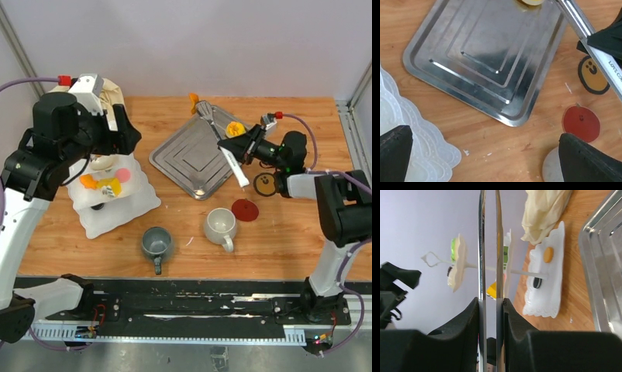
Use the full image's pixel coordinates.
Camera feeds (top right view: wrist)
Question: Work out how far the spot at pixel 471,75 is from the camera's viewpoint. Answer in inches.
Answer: 21.3

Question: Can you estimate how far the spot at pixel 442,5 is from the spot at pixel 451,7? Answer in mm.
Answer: 20

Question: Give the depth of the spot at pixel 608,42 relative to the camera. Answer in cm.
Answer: 38.7

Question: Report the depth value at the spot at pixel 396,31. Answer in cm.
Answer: 51.9

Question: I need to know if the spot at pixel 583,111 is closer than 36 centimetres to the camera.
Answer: No

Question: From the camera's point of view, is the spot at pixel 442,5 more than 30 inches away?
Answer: No

